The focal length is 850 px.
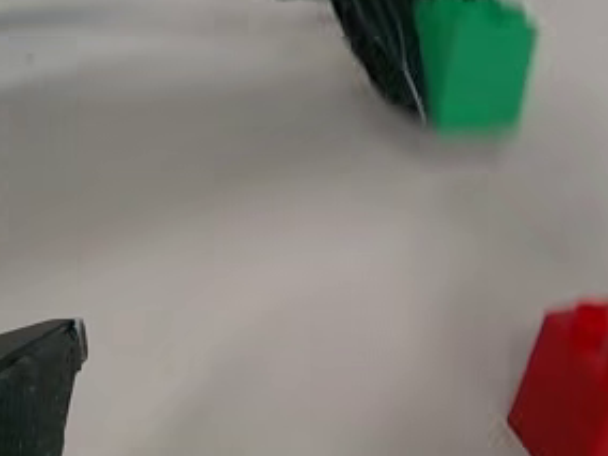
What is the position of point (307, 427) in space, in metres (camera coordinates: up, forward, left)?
(-0.050, 0.210, -0.001)

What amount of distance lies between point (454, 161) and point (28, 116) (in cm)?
16.3

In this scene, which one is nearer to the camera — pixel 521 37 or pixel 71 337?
pixel 71 337

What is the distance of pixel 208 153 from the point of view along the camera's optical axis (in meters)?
0.315

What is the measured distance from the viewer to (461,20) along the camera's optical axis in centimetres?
27.3

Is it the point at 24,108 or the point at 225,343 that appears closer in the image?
the point at 225,343

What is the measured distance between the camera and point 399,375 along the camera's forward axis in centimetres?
22.8

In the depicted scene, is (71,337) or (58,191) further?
(58,191)

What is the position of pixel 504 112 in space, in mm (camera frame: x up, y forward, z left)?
(40, 296, -70)

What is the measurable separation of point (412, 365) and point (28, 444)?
159mm

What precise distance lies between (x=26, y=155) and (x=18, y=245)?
0.053 metres

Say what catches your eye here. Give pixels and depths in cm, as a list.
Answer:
- red cube [600,399]: 18.0 cm

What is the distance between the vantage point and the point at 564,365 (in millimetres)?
192

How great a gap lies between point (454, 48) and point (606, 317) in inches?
4.69

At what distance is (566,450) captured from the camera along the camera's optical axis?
0.195m

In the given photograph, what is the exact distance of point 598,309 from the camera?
7.58 inches

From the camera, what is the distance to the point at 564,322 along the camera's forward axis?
0.193 m

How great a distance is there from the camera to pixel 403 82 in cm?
29.7
